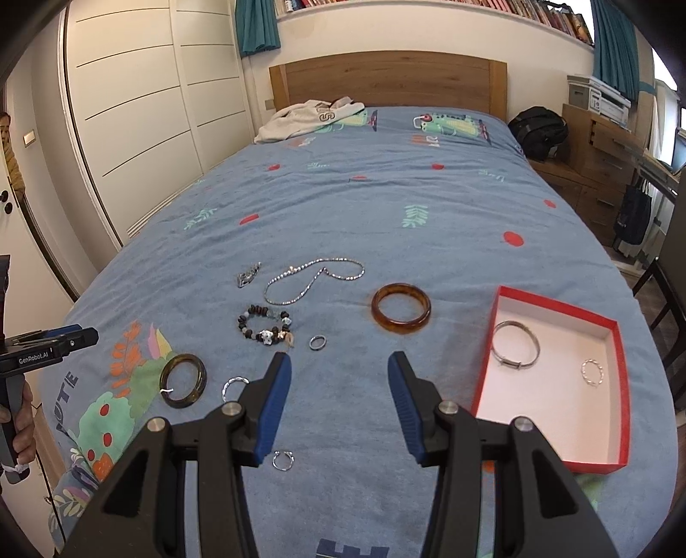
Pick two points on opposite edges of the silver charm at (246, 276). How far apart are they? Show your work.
Actual span ≈ 4.4 cm
Edges: (237, 283), (259, 268)
Span in the image = √((259 − 237)² + (283 − 268)²) = 27 px
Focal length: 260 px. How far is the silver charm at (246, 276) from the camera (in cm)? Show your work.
Distance from the camera = focal length × actual span / span in the image = 260 × 4.4 / 27 = 42.4 cm
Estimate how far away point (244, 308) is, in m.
0.358
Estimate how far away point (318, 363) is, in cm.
28.3
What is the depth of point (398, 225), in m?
0.469
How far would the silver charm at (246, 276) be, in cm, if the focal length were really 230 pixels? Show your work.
Distance from the camera = focal length × actual span / span in the image = 230 × 4.4 / 27 = 37.5 cm
